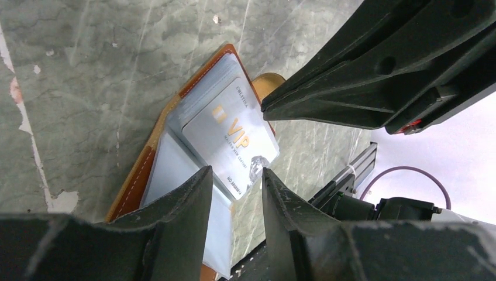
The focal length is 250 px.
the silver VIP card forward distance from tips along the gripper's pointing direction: 0.04 metres
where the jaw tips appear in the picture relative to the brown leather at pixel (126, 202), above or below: above
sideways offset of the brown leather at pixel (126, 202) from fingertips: 0.06 metres left
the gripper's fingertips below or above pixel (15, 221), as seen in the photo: above
